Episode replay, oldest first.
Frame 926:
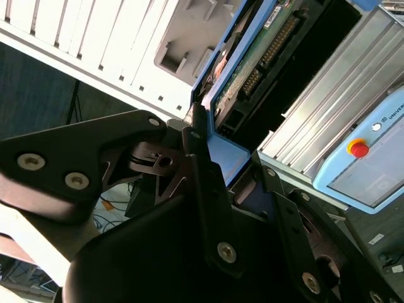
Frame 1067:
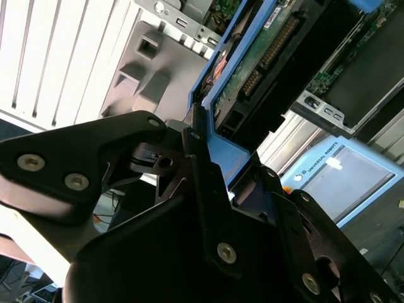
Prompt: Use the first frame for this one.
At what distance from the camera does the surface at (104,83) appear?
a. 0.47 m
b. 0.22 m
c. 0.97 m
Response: a

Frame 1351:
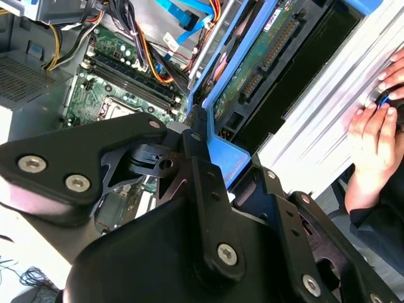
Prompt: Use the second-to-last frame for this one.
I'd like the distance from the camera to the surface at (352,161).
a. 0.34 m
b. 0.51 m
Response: b

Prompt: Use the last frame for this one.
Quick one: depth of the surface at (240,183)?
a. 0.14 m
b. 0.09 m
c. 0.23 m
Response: a

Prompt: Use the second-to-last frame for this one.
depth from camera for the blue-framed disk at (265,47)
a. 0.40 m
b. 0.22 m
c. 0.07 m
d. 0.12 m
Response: d

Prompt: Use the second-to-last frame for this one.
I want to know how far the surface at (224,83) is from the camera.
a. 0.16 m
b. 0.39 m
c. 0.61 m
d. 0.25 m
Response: a

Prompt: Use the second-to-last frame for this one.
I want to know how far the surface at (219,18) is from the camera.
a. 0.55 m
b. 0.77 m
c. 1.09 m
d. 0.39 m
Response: d

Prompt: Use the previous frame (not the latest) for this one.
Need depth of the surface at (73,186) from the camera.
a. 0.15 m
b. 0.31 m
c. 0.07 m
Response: c

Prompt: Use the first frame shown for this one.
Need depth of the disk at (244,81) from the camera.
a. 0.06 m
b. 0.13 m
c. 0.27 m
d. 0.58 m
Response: b

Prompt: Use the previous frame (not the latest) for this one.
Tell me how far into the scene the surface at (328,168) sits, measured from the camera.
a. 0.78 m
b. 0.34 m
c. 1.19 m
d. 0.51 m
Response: d

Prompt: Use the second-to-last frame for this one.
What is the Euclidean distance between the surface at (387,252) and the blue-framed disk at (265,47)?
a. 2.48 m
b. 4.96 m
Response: a

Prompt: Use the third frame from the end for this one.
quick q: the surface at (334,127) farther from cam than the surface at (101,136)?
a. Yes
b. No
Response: a

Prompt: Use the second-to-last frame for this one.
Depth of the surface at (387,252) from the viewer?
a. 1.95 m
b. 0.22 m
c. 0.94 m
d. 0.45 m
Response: a

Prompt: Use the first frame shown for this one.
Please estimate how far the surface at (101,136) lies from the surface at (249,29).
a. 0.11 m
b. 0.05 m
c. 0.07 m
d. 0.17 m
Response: a

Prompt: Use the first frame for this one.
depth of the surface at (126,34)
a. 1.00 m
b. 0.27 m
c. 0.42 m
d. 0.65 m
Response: c

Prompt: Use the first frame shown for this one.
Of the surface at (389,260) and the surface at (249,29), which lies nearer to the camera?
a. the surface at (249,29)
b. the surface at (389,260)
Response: a

